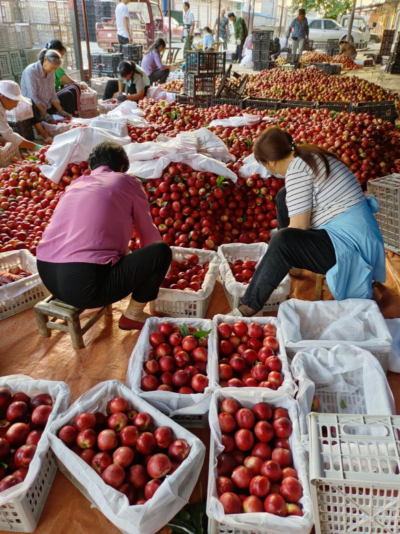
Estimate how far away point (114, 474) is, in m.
1.474
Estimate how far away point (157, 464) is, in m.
1.521
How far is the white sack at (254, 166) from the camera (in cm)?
366.0
